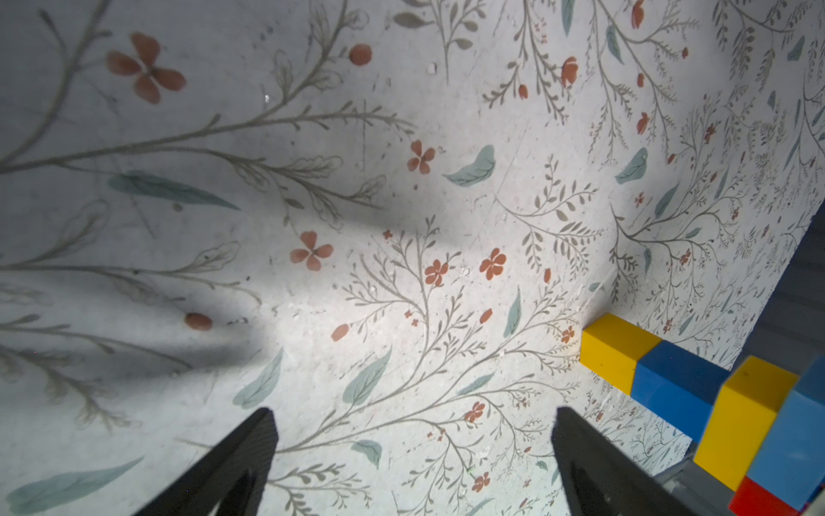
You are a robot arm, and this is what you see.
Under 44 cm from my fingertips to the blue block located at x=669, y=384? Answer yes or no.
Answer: yes
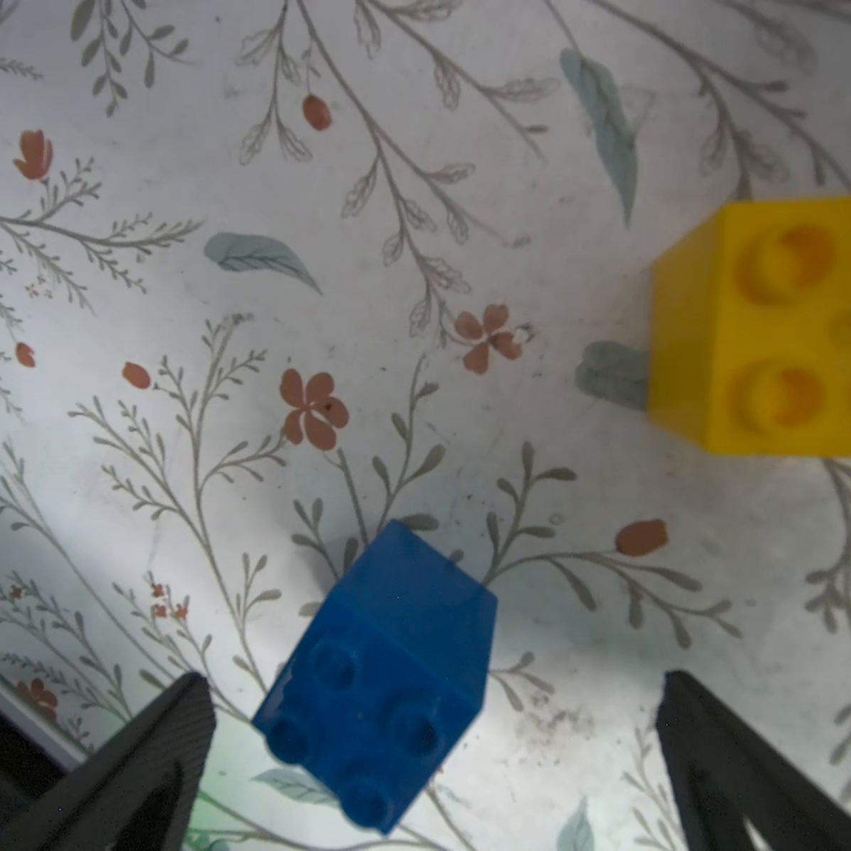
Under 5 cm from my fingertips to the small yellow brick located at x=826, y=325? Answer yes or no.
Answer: no
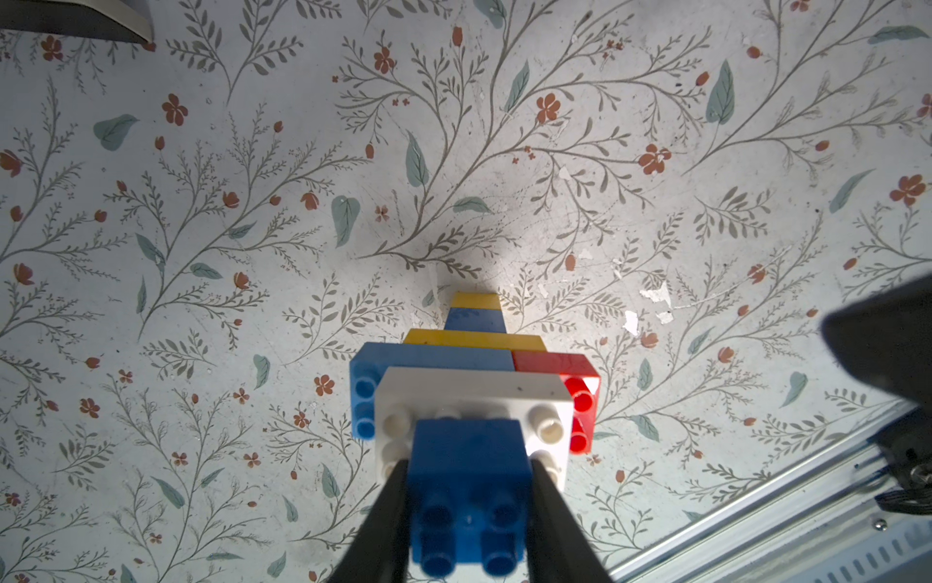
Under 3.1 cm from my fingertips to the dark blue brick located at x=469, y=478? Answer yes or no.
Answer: yes
